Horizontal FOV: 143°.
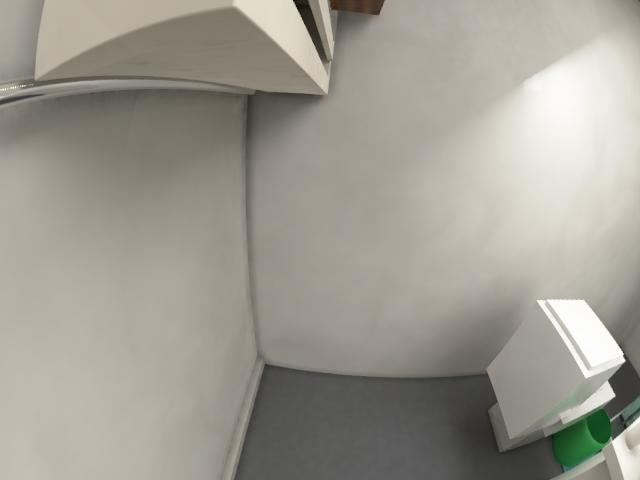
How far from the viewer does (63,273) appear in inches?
7.51

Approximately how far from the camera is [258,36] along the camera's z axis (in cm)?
11.4

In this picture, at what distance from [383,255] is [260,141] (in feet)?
1.933

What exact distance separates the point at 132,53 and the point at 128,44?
2.8cm

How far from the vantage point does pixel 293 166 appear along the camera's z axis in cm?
79.8

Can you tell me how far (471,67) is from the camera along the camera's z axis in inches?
22.73

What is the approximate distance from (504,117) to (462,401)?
1480mm

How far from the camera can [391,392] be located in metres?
1.231

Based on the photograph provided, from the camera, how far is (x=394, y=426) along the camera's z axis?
1.042 metres

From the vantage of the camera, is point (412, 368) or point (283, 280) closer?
point (283, 280)

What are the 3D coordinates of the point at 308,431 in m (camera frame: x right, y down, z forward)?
(-0.056, 0.934, 1.007)

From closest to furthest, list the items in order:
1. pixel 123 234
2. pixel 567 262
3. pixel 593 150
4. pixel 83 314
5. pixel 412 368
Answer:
pixel 83 314 → pixel 123 234 → pixel 593 150 → pixel 567 262 → pixel 412 368

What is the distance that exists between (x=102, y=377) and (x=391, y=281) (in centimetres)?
95.8

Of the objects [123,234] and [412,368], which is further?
[412,368]

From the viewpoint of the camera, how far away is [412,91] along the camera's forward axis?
648 millimetres

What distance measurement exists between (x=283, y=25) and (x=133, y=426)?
1.961 ft

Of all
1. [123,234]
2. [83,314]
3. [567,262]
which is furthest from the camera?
[567,262]

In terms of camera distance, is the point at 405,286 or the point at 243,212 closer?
the point at 243,212

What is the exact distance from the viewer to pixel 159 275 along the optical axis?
0.410 m

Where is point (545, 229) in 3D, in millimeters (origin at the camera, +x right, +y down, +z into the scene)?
(972, -45, 803)

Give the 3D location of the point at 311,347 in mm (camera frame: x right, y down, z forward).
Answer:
(-43, 545, 1223)

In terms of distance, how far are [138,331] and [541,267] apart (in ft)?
4.819

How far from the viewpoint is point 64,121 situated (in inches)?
6.20
